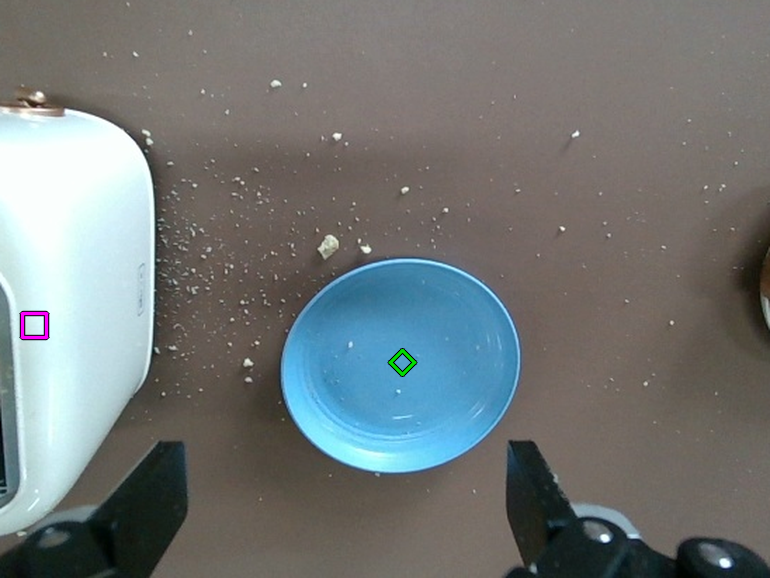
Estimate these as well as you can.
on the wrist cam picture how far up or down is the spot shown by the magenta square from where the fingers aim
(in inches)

In the gripper frame, the vertical correction needed to align with the spot shown by the magenta square is 0.6 inches up.

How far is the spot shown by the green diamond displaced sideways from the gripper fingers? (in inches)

Taken left-right from the claw, the spot shown by the green diamond is located 1.0 inches right.

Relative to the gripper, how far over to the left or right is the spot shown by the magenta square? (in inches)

I need to move sideways to line up with the spot shown by the magenta square, and the move is 6.3 inches left.

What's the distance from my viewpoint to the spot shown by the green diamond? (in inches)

Measured from the camera, the spot shown by the green diamond is 18.3 inches away.

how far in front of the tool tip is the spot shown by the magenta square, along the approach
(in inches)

The forward distance from the fingertips along the gripper's pointing direction to the spot shown by the magenta square is 3.9 inches.

